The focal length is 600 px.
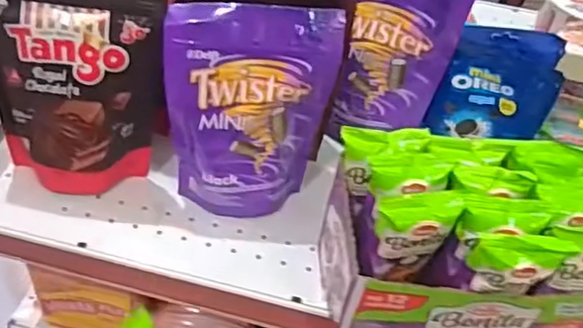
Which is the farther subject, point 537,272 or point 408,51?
point 408,51

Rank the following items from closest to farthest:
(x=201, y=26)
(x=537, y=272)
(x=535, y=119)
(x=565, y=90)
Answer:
(x=537, y=272) < (x=201, y=26) < (x=535, y=119) < (x=565, y=90)

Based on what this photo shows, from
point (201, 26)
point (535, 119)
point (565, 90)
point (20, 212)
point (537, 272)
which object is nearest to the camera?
point (537, 272)

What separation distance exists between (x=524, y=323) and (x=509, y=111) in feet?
0.743

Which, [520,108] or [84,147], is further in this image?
[520,108]

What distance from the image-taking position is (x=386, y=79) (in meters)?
0.653

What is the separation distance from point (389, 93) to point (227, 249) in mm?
249

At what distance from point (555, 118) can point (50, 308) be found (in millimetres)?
611

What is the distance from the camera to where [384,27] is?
630mm

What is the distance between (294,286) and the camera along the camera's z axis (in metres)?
0.563

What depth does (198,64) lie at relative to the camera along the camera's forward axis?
0.524m

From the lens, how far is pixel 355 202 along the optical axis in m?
0.515

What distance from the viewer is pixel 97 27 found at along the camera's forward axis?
20.20 inches

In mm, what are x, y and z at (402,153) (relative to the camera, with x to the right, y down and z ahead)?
(86, -9, 481)

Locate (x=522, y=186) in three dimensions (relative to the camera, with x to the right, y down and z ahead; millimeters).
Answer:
(180, 18, 487)

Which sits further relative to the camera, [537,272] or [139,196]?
[139,196]

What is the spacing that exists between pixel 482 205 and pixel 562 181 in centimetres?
8.0

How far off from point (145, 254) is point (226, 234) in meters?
0.081

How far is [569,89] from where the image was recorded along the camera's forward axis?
73.0 centimetres

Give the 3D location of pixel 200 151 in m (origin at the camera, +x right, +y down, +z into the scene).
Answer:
(-0.086, -0.012, 0.565)

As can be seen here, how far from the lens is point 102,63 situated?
0.524 m

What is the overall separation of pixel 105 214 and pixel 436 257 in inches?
12.40

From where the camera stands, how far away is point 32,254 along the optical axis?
1.797ft
